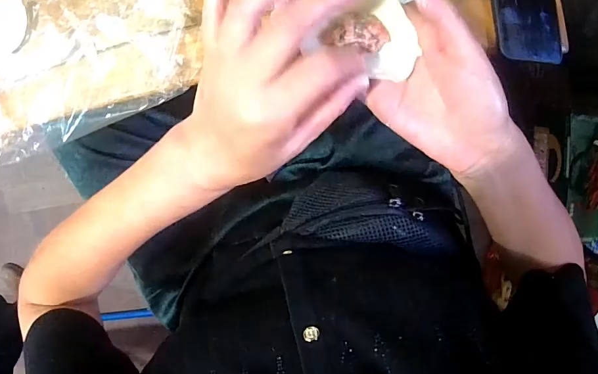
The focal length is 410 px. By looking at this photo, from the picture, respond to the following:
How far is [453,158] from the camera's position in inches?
10.12

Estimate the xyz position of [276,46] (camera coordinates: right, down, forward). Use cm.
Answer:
(-0.9, -7.0, 19.5)

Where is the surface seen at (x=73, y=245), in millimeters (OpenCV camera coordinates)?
(-182, 46, 289)

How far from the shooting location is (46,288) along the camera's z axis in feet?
0.948

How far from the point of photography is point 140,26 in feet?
1.075

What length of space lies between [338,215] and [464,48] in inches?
7.99

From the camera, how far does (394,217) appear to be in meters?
0.366

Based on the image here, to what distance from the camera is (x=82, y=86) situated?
33.9cm

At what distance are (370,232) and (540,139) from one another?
2.451ft

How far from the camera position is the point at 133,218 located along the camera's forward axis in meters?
0.278

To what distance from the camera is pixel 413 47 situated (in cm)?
23.8

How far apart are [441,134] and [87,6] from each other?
33.1 cm

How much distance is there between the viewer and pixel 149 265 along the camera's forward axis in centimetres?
47.4

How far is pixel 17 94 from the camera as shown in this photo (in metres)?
0.340

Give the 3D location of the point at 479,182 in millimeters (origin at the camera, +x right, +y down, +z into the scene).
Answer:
(131, -5, 271)
